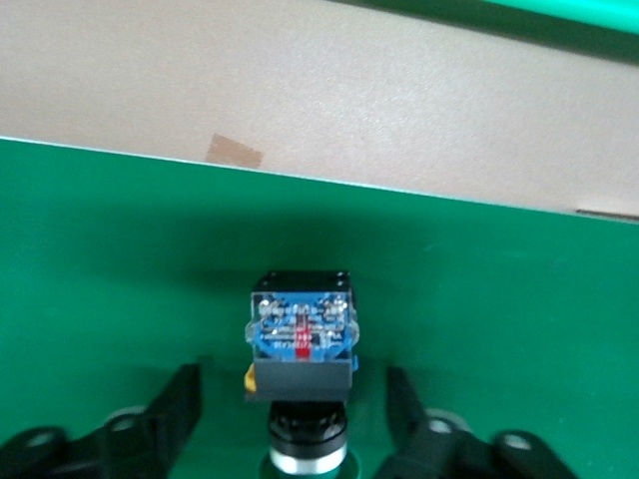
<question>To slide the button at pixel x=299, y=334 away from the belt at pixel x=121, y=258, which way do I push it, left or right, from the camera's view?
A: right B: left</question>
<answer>A: right</answer>
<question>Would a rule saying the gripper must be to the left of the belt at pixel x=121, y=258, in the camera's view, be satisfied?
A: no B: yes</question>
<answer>A: no</answer>
